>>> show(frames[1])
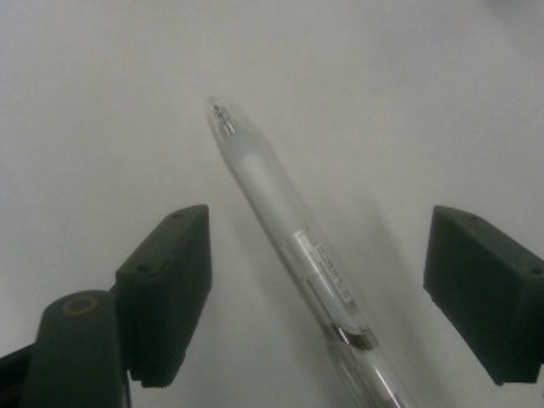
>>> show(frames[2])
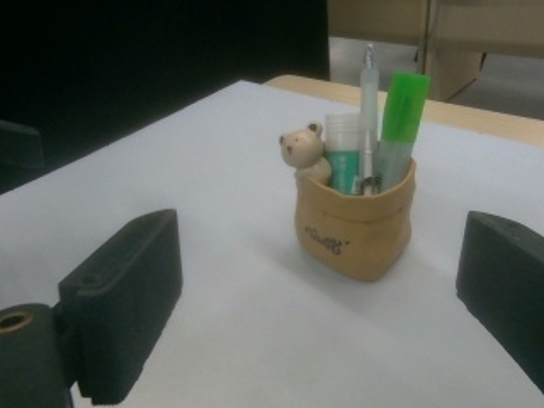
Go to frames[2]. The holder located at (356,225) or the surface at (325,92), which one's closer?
The holder located at (356,225).
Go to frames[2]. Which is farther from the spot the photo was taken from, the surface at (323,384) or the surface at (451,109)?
The surface at (451,109).
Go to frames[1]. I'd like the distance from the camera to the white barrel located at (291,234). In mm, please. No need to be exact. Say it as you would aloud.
One hundred thirty millimetres.
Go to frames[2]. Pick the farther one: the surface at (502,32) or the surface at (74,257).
The surface at (502,32).
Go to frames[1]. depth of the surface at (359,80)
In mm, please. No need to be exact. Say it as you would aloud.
One hundred thirty-five millimetres.
